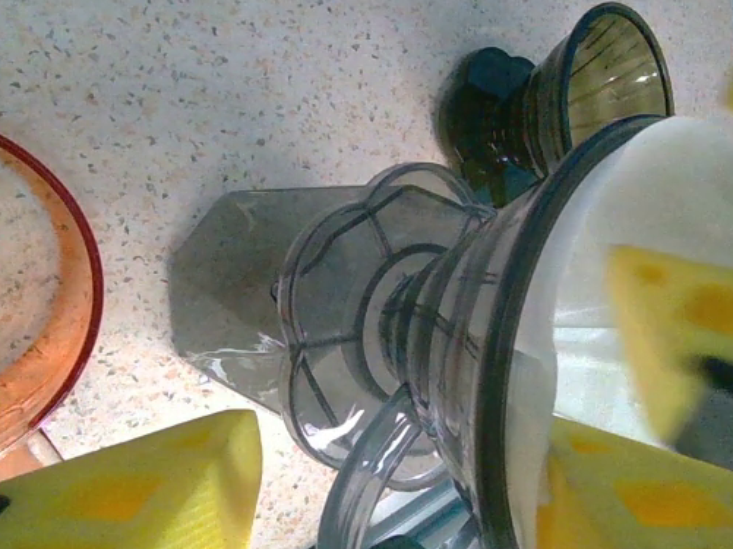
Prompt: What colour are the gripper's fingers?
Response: The gripper's fingers are yellow.

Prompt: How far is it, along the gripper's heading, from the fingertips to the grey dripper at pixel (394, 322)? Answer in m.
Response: 0.052 meters.

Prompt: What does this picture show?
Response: It shows a close view of coffee drippers and an orange glass vessel on a speckled surface, with yellow gripper fingers around them.

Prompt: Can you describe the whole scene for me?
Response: A clear grey coffee dripper with a white filter inside sits on a see-through grey container, above a pale speckled surface. A smaller dark, cone-shaped piece stands nearby, and part of an orange glass vessel shows at the left edge. Yellow gripper fingers reach in from the edges of the view.

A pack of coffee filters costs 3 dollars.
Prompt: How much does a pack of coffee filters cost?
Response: A pack of coffee filters costs 3 dollars.

